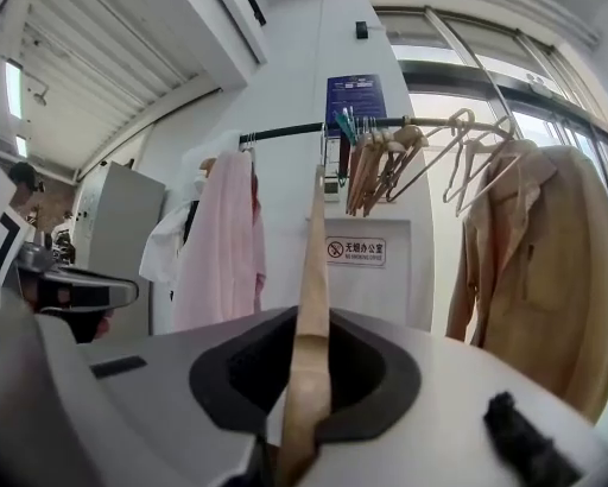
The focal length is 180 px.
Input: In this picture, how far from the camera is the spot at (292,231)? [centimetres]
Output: Somewhere near 77.9 centimetres.
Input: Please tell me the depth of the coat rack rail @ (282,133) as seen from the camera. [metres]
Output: Close to 0.482 metres.
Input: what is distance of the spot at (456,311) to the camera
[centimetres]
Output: Close to 49.0 centimetres.
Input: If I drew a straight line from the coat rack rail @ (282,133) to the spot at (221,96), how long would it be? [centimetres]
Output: Estimated: 127.2 centimetres.
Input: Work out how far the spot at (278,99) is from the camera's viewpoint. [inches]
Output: Its depth is about 36.4 inches.
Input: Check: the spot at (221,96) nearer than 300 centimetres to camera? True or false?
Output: True
